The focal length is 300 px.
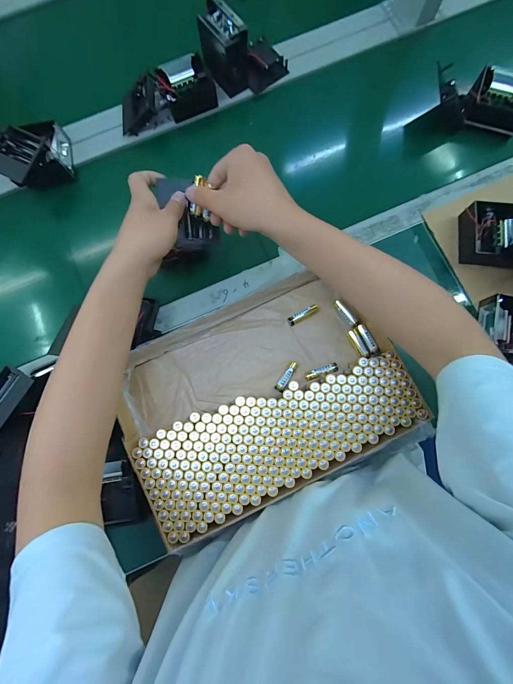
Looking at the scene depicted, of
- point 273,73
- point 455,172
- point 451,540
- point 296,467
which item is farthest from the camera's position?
point 455,172

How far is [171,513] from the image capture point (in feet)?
1.25

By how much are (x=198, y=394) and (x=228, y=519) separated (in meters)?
0.17

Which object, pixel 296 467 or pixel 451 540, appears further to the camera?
pixel 296 467

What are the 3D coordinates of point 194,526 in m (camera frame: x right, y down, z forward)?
(-0.078, 0.235, 0.378)

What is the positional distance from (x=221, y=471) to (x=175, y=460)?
6.3 centimetres

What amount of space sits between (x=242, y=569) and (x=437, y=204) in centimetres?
57.6

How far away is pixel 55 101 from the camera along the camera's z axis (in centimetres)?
81.7

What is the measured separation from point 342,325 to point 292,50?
0.53 m

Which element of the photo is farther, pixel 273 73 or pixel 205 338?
pixel 273 73

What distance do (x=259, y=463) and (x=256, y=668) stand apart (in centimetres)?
20.8

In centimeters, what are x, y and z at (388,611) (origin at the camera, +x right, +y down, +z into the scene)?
(8.1, 16.5, 18.2)

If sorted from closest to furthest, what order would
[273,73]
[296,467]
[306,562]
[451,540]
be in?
[451,540] → [306,562] → [296,467] → [273,73]

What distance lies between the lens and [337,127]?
2.386 feet

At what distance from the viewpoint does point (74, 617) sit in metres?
0.21

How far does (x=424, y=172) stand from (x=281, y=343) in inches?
20.67

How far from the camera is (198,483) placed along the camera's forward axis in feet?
1.26

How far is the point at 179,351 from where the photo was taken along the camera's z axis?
0.46m

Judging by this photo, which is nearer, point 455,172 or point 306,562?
point 306,562

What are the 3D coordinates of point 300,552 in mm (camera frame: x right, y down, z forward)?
(39, 185, 261)

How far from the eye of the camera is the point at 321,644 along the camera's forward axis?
0.18 metres

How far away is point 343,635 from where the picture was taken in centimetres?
17.9

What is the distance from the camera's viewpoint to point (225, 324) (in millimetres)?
459
